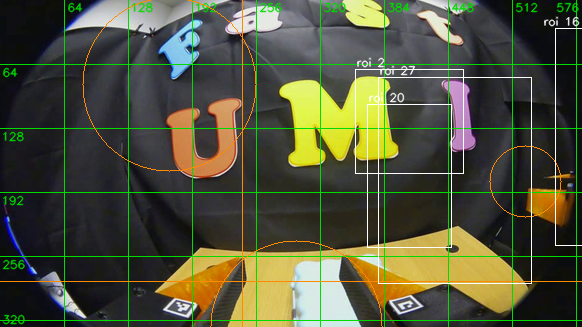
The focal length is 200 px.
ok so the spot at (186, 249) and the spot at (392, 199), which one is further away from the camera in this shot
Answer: The spot at (186, 249)
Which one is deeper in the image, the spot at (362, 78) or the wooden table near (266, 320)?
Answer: The spot at (362, 78)
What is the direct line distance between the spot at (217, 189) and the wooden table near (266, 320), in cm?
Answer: Roughly 49 centimeters
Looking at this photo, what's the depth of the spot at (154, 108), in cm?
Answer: Roughly 63 centimeters
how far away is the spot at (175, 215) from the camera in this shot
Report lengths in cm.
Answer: Roughly 64 centimeters
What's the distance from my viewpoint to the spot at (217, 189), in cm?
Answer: Roughly 62 centimeters
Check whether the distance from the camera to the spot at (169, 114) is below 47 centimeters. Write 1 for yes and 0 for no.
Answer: 0
